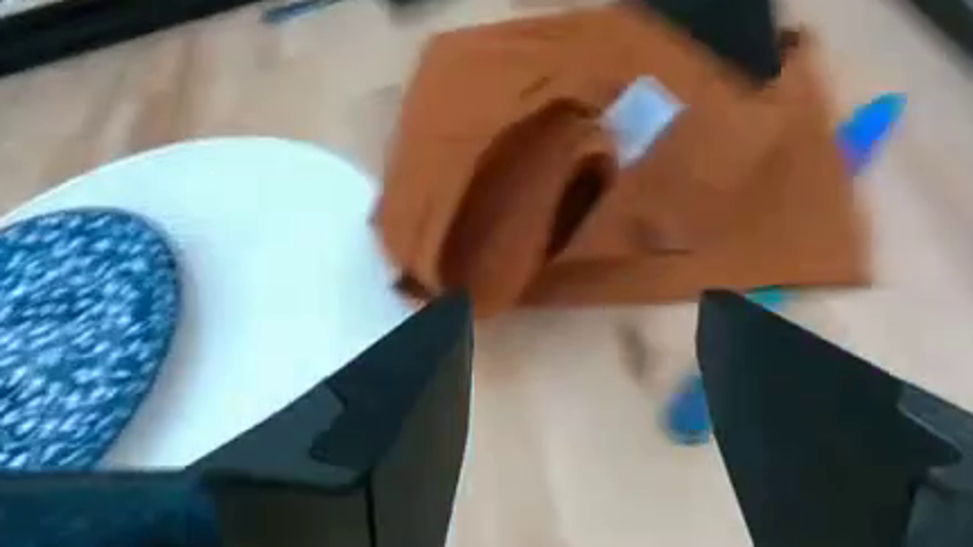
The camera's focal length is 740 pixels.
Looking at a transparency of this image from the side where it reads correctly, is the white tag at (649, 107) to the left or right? right
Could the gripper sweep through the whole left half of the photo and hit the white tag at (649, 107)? no
